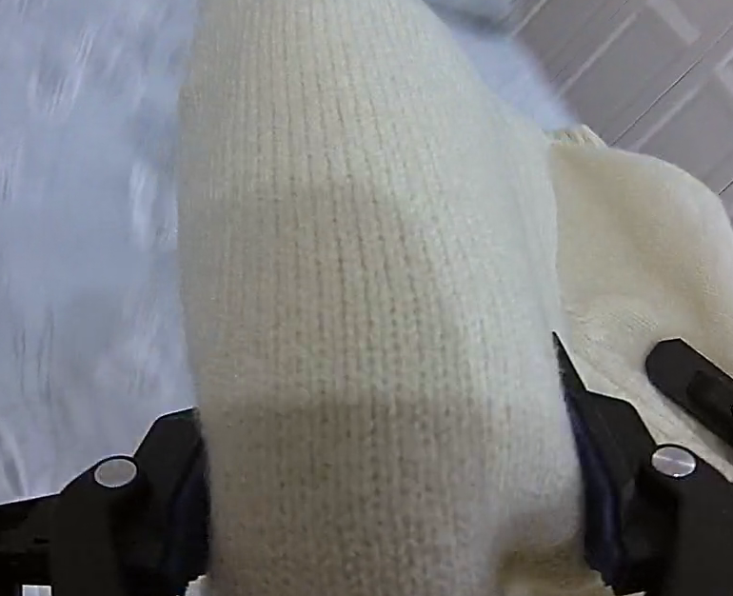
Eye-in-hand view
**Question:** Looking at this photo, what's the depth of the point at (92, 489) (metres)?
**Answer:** Roughly 0.078 m.

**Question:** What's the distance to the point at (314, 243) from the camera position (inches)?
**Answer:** I'd say 3.7 in.

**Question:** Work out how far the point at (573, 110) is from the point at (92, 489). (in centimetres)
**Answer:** roughly 227.7 cm

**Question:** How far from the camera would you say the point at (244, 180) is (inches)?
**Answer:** It's roughly 4.0 in from the lens.

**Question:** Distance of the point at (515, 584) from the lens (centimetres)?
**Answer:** 8.8 cm.

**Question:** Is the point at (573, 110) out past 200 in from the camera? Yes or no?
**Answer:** No.

